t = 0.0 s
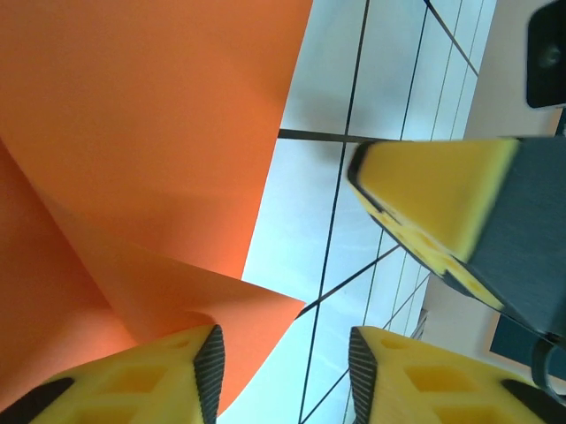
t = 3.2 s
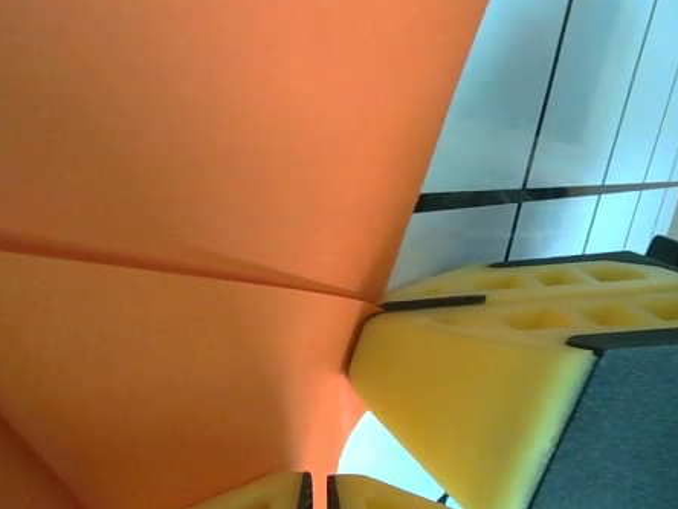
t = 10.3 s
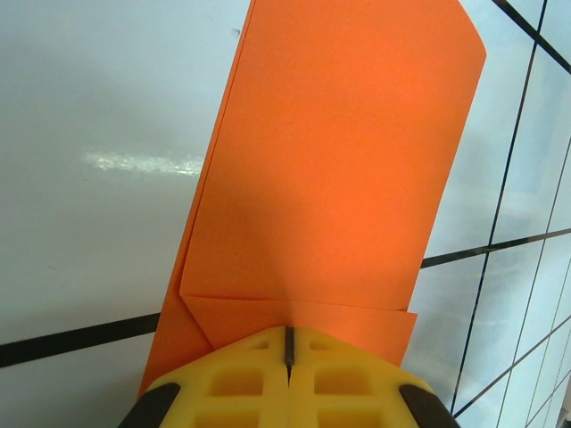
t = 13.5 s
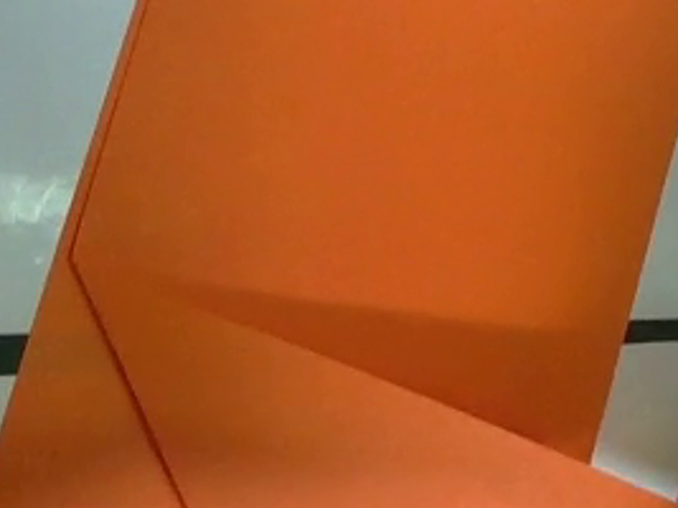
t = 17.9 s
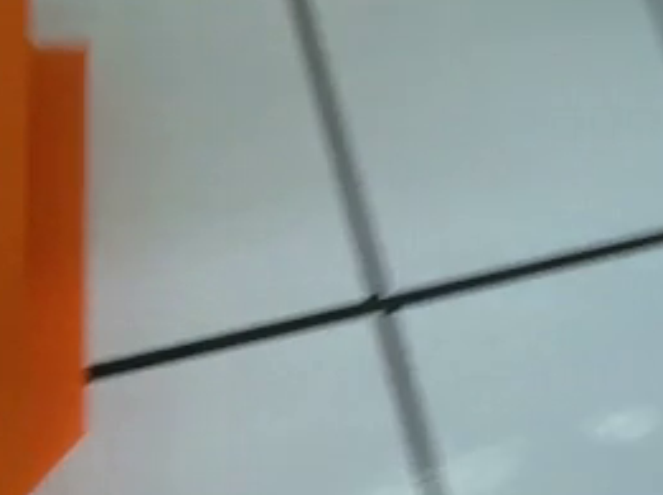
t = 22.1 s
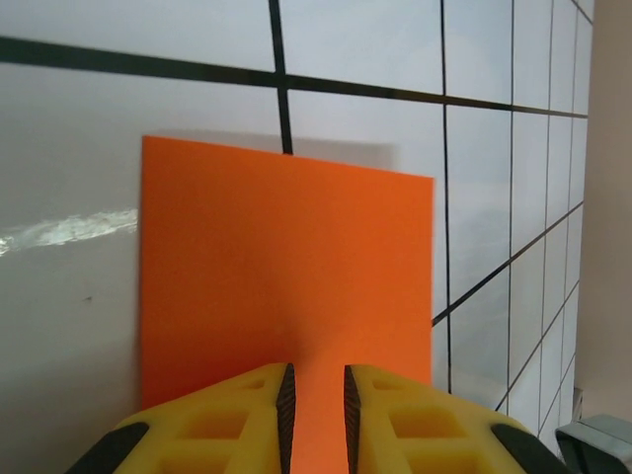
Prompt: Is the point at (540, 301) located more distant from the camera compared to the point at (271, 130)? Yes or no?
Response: yes

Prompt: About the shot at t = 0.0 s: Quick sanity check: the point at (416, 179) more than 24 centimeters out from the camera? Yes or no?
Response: no

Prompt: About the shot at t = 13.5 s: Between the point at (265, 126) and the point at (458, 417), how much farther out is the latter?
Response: 2.4 centimeters

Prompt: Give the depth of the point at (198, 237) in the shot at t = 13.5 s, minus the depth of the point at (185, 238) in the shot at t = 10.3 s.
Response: 3.6 centimeters

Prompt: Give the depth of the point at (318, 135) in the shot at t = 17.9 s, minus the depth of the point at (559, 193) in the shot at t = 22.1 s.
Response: -11.7 centimeters

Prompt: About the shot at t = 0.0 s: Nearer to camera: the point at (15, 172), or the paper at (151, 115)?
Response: the point at (15, 172)

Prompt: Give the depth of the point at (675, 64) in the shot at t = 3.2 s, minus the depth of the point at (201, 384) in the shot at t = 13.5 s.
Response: 20.5 centimeters

